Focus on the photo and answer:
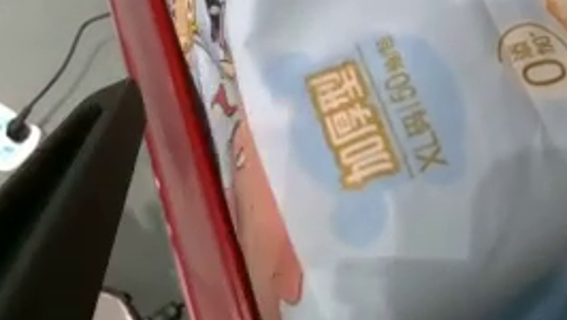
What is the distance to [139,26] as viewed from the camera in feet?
0.77

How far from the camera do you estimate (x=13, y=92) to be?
123.2cm

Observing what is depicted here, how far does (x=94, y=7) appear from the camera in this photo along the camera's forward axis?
49.31 inches

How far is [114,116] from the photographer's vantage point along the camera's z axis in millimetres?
112
